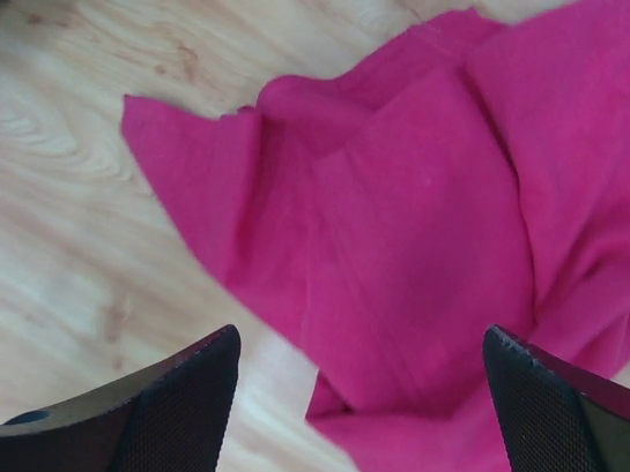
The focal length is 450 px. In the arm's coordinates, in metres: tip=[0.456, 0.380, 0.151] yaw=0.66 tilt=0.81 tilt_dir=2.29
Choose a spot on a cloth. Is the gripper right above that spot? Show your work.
Cloth: pixel (494, 172)
Spot straight below the gripper: (374, 302)
Error right in the image ~ 0.063 m
Error up in the image ~ 0.069 m
Image right, in the arm's axes = (cos(yaw), sin(yaw)) = (cos(0.66), sin(0.66)) = (0.790, 0.613)
Image up, in the arm's axes = (-sin(yaw), cos(yaw)) = (-0.613, 0.790)
Move = error right * image right + error up * image up = 0.063 * (0.790, 0.613) + 0.069 * (-0.613, 0.790) = (0.007, 0.093) m
Goal = tip + move = (0.456, 0.380) + (0.007, 0.093) = (0.463, 0.473) m
Length of the move = sqrt(0.007**2 + 0.093**2) = 0.093 m
Lined up (within 0.02 m)? 0.093 >= 0.02, so no
